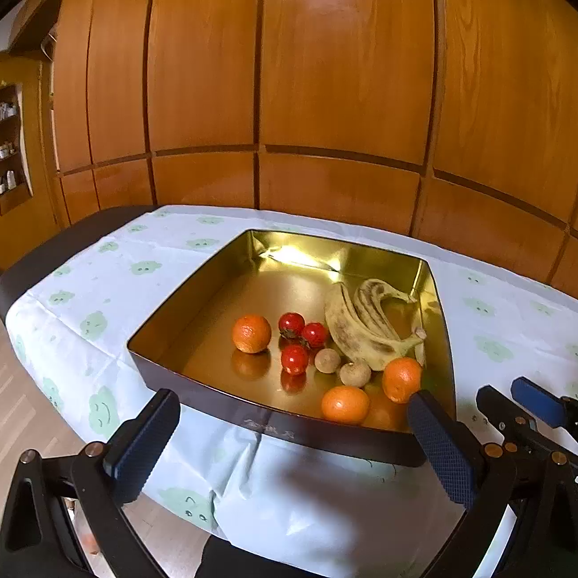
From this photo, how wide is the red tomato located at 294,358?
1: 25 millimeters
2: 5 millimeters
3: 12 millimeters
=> 1
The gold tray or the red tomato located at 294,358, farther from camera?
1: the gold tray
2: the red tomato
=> 1
